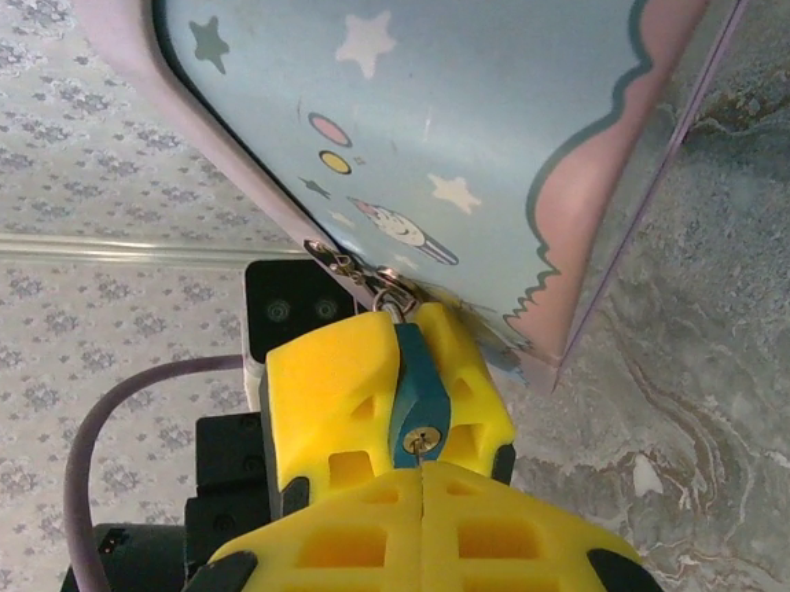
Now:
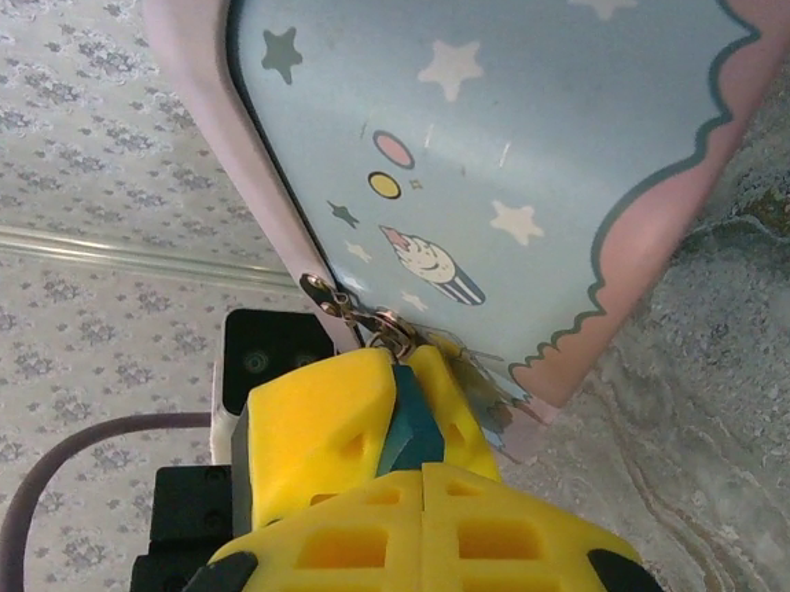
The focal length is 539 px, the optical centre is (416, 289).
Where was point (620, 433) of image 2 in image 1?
[621, 339]
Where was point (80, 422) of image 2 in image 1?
[144, 408]
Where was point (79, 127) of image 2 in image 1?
[112, 133]
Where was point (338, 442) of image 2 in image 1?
moved
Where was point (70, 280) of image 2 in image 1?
[121, 280]
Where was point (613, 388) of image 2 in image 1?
[612, 300]
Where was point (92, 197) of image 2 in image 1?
[131, 199]
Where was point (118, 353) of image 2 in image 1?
[171, 343]
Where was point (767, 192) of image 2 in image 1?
[722, 94]
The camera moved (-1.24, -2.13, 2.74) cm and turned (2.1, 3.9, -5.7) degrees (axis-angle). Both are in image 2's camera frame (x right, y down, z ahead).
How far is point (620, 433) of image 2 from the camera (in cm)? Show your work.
Same point in image 1: (621, 339)
Lens distortion: small
With the camera's turn undone = (621, 339) rotated by (-2.1, -3.9, 5.7) degrees = (574, 376)
Disparity in y = 376 - 433 = -57 px
Pixels from centre = 376 - 289 = 87 px
Depth = (focal length * move down - pixels from centre * move ahead) / disparity = (539 * (-2.13) - 87 * 2.74) / (-57) = (-1148.07 - 238.38) / (-57) = -1386.45 / (-57) = 24.3 cm
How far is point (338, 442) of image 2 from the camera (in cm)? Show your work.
Same point in image 1: it moved, so can't triangulate
Estimated depth ≈ 10.1 cm
